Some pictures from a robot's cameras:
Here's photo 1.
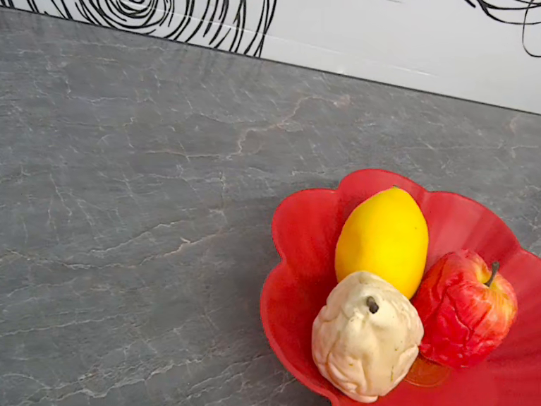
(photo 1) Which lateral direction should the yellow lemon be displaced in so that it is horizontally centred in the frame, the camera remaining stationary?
left
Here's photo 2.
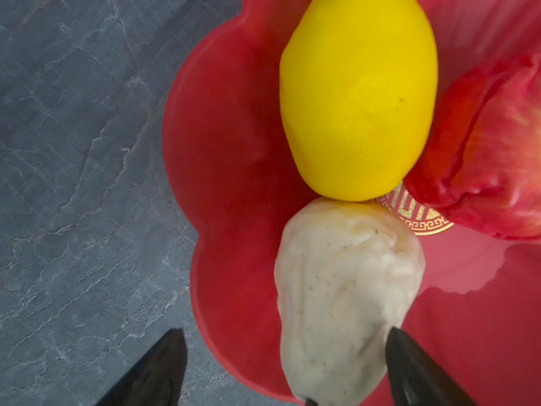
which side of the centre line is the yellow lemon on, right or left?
right
